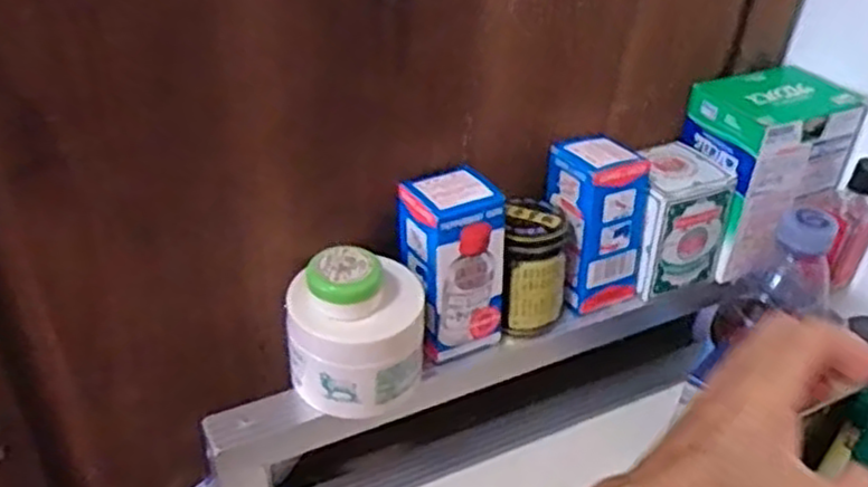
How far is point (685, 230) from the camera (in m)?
0.48
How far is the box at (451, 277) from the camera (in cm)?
44.5
